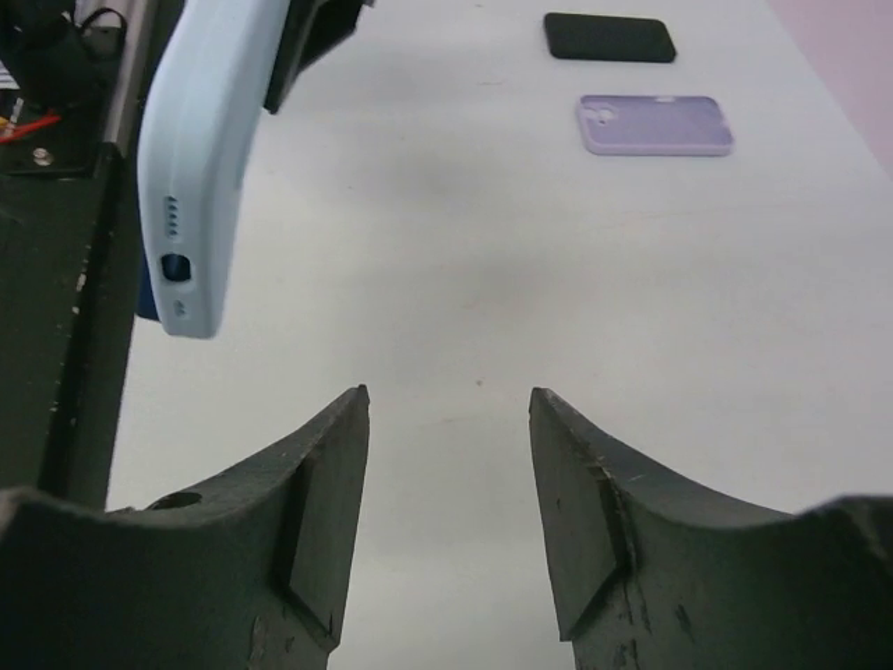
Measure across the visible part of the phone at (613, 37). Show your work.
True span ≈ 14.7 cm
Edges: (546, 35), (672, 40)
Span in pixels = √((672 − 546)² + (40 − 35)²) = 126 px
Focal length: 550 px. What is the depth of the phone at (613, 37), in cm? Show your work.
Distance from the camera = focal length × true span ÷ span in pixels = 550 × 14.7 ÷ 126 = 64.2 cm
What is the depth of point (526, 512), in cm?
35.4
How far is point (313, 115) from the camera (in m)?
0.52
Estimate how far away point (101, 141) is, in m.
0.47
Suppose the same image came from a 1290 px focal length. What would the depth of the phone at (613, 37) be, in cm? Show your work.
Distance from the camera = focal length × true span ÷ span in pixels = 1290 × 14.7 ÷ 126 = 150.5 cm
